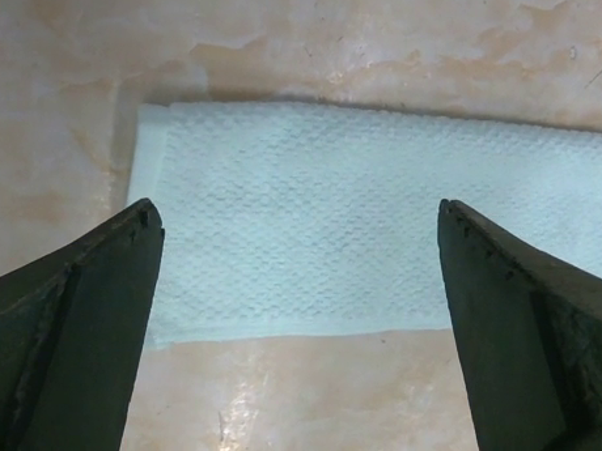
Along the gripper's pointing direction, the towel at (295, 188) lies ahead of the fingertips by 0.069 m.
